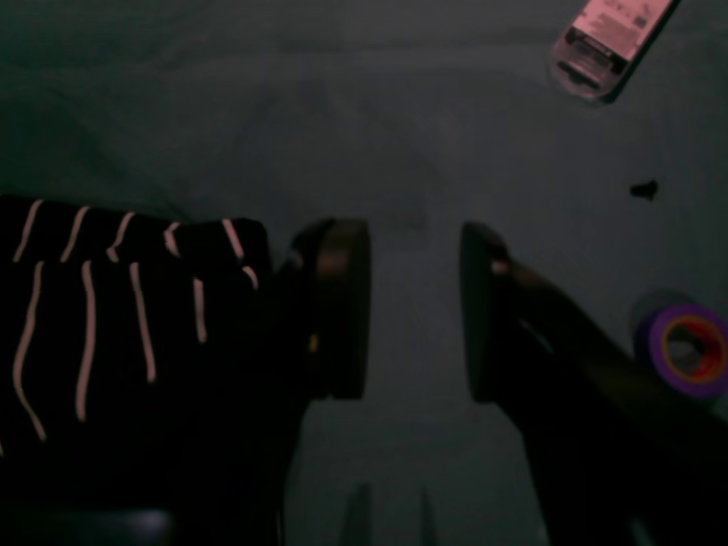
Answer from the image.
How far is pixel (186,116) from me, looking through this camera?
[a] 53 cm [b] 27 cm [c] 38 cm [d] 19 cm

[b]

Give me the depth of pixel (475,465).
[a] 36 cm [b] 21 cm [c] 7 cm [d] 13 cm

[b]

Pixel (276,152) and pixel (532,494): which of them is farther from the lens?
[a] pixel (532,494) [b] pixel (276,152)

[b]

